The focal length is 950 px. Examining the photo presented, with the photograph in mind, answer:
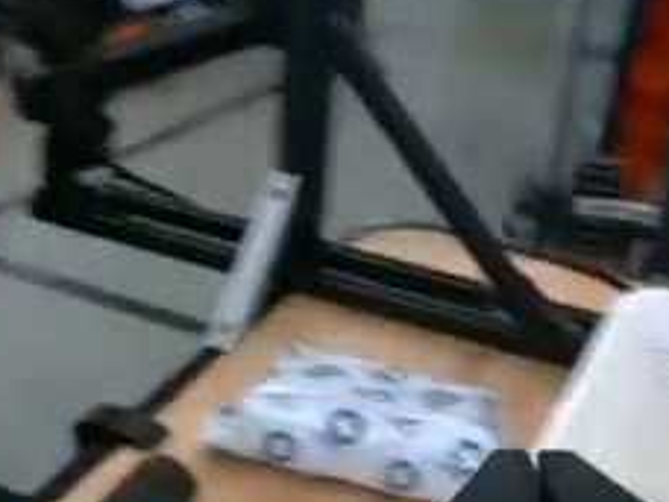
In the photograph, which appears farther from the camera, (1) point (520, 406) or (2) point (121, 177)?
(2) point (121, 177)

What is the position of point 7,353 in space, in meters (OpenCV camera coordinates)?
(-0.775, 0.251, 2.342)

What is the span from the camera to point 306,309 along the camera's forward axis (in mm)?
812

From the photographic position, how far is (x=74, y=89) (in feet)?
2.803

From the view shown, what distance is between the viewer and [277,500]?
602mm

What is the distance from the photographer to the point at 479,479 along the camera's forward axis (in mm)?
91

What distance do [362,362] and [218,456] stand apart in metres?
0.123

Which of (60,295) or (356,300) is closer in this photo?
(356,300)

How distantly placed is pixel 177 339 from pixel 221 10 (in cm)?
157.6

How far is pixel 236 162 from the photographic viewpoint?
334.3 cm

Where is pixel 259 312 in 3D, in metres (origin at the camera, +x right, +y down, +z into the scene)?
(-0.060, 0.053, 0.799)

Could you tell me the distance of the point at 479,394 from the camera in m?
0.656

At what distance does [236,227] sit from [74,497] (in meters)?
0.366

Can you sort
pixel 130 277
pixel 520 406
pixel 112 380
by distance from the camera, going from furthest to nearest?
pixel 130 277 → pixel 112 380 → pixel 520 406

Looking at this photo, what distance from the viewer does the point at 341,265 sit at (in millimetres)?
859

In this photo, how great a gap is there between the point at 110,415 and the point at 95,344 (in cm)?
178.5

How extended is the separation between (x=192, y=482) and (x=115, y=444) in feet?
0.292

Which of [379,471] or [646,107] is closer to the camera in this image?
[379,471]

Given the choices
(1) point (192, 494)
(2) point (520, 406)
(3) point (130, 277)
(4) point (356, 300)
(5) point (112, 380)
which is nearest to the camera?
(1) point (192, 494)

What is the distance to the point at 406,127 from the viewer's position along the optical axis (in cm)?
73.4

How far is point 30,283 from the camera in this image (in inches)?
104.30

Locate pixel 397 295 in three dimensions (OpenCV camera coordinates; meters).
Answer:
(0.056, 0.039, 0.818)

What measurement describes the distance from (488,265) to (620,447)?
0.365 m
